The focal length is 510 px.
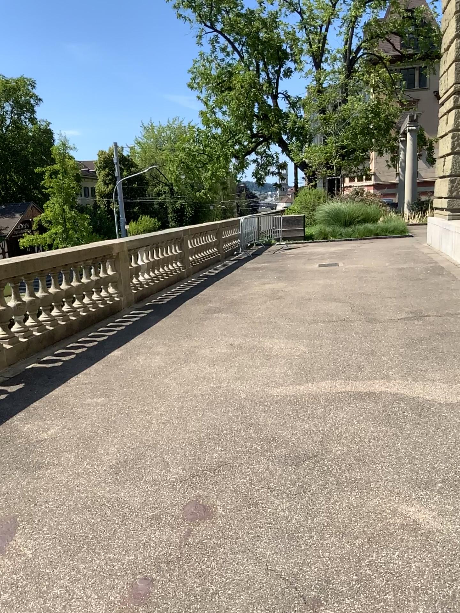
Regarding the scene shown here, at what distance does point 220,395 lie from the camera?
412cm

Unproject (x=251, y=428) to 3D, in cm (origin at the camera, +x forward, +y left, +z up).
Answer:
(344, -15, -87)

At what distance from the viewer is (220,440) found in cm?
331

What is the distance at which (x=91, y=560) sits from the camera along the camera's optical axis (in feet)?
7.38

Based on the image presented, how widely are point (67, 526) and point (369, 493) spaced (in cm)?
151

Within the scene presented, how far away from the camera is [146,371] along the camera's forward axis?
4.92 metres

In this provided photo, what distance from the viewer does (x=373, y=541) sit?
221cm

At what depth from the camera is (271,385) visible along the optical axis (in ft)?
13.7

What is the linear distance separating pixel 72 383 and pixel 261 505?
9.18 feet

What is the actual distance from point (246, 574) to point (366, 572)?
1.57 feet

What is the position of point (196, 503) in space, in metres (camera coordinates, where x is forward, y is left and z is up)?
(2.63, 0.17, -1.05)

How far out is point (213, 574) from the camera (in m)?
2.07

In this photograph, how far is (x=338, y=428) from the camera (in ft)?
10.9

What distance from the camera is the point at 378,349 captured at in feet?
15.3

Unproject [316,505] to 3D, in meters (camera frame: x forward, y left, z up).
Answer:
(2.51, -0.43, -1.01)

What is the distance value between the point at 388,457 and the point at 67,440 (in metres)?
2.11

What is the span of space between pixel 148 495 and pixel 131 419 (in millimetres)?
1127
